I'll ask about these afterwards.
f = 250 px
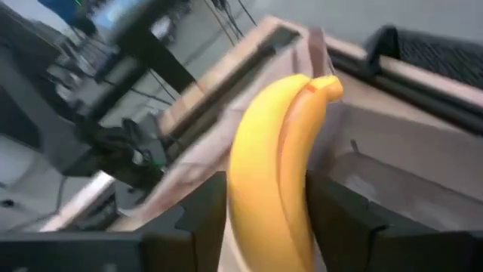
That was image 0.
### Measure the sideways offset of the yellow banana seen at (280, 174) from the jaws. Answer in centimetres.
Right by 0.4 cm.

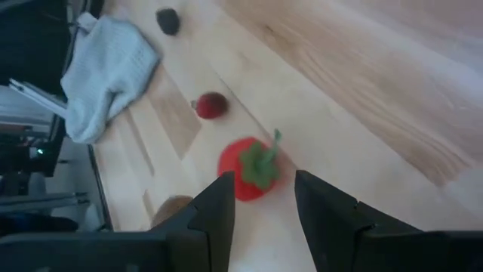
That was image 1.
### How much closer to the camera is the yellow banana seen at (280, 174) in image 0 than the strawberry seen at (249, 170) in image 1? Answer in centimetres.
4.2 cm.

